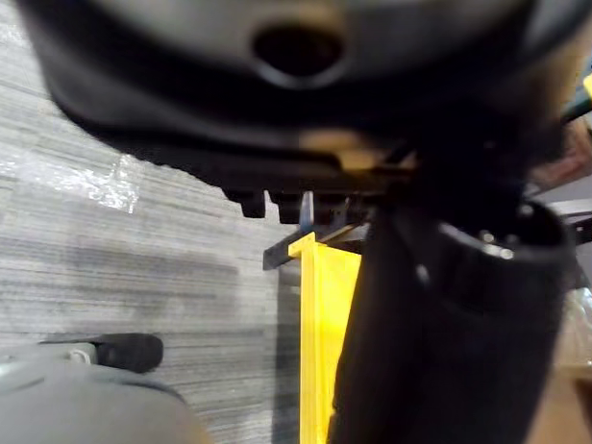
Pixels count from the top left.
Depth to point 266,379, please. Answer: Roughly 62.5 cm.
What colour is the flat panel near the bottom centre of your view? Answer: Bright yellow.
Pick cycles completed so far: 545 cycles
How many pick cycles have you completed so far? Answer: 545 cycles.
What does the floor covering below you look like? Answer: It looks like grey carpet with fine streaks running across it.
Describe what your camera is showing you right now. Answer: Large, blurry dark machine parts fill much of the top and right of the view, very close to the camera. Beyond them is a bright panel with a raised edge, standing above a streaked floor. A pale, rounded object with a dark piece sticking out sits in the lower left corner.
